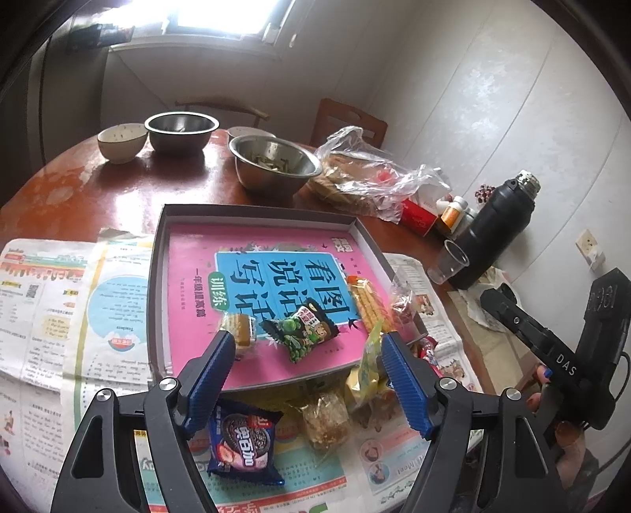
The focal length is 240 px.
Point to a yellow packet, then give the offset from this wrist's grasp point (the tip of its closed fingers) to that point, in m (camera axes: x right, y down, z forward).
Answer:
(364, 371), offset (0.048, 0.055, 0.070)

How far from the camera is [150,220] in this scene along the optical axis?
28.3 cm

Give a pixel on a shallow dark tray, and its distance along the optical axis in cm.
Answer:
(158, 252), 22.9 cm

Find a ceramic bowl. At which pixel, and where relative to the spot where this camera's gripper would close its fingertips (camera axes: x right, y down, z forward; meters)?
(122,142), offset (-0.335, -0.262, 0.160)

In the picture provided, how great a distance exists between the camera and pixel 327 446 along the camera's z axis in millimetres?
169

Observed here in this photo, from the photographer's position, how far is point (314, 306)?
26.4cm

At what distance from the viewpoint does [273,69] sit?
926 mm

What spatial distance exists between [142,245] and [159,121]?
35.8cm

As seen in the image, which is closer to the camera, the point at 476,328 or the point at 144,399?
the point at 144,399

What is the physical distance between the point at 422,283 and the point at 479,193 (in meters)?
0.50

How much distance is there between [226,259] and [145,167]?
11.43 inches

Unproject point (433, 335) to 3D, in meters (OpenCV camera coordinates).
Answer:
(0.194, 0.102, 0.341)

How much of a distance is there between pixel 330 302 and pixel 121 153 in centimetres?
45.4

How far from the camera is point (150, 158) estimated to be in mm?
379

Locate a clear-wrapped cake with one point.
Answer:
(325, 420)

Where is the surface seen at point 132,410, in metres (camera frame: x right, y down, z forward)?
(-0.061, 0.048, 0.056)

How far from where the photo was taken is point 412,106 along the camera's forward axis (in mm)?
968

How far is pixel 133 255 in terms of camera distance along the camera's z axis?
0.777ft

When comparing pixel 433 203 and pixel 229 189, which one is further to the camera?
pixel 433 203

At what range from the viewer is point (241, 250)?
0.977 feet

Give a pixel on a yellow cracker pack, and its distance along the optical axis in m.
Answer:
(366, 302), 0.284 m

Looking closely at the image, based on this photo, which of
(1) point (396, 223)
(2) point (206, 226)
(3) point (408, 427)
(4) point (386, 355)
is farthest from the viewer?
(1) point (396, 223)

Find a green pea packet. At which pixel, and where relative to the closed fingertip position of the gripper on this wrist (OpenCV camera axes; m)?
(301,334), offset (-0.008, 0.025, 0.094)
